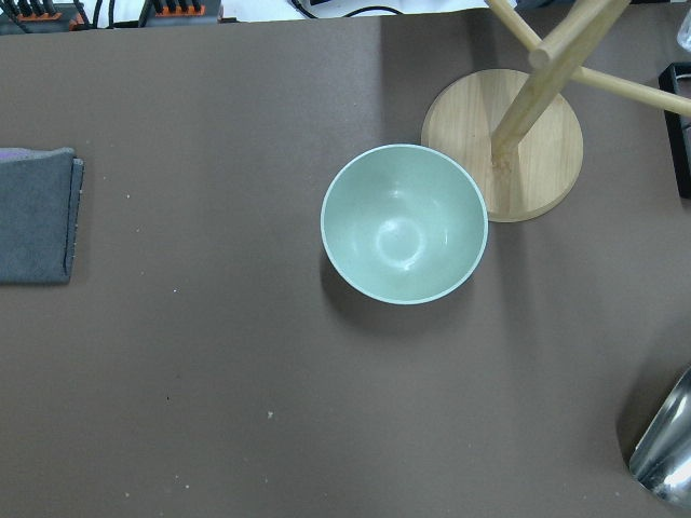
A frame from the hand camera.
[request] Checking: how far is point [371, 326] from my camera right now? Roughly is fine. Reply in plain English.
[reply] I'd estimate 0.44 meters.
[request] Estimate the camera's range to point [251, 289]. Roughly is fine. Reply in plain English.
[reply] 0.45 meters from the camera.
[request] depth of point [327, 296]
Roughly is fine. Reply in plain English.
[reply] Point [327, 296] sits about 0.45 meters away.
